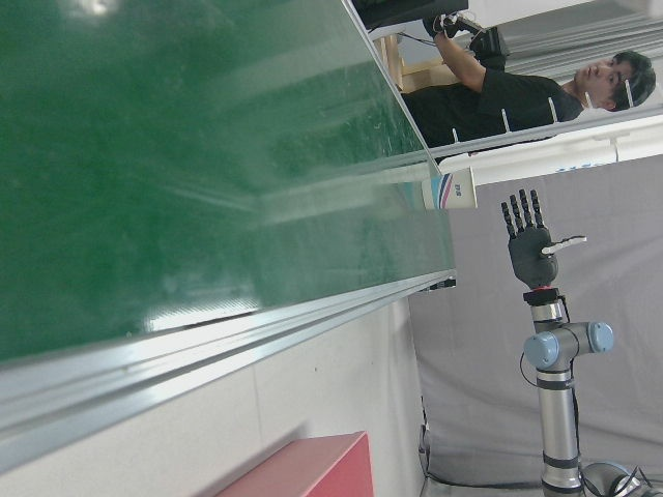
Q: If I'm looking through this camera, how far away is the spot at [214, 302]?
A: approximately 157 millimetres
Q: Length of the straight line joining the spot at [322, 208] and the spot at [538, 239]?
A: approximately 1112 millimetres
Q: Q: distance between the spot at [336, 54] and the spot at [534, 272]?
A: approximately 1053 millimetres
